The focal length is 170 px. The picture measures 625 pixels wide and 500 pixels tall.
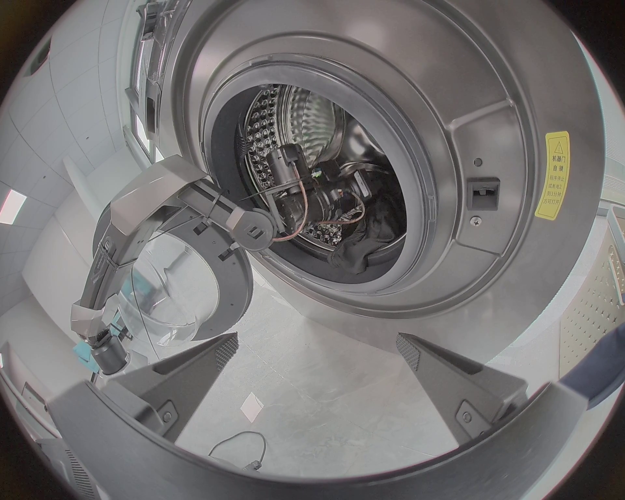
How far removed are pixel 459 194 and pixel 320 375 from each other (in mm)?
564

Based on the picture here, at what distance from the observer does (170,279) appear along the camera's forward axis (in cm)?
28.1

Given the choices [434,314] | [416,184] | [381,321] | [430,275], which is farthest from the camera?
[381,321]

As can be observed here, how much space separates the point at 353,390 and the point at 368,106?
0.563 m

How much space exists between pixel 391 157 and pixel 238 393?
80.6 cm

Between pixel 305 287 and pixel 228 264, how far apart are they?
6.96 inches

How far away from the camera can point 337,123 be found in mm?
333

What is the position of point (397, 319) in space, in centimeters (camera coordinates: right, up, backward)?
(13.3, -11.0, -23.8)

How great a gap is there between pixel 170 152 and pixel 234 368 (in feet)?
2.584

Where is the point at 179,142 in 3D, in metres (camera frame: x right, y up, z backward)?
(-0.222, 0.178, -0.206)

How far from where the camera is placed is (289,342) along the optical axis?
588 millimetres

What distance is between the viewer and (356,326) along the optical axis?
1.232ft

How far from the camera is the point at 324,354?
19.52 inches

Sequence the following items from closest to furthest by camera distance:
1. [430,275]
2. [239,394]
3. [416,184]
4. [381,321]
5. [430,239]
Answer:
1. [416,184]
2. [430,239]
3. [430,275]
4. [381,321]
5. [239,394]

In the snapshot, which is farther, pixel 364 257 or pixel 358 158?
pixel 358 158

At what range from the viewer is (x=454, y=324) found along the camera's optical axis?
0.171m

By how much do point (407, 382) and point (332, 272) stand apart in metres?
0.363

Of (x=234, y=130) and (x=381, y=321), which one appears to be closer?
(x=234, y=130)

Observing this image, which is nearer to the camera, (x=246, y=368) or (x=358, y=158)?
(x=358, y=158)

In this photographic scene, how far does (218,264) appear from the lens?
34.1 centimetres

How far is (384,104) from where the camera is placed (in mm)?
74

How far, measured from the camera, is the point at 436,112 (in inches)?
2.51

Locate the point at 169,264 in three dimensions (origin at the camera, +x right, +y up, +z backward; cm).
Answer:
(-28.6, -3.1, -27.4)
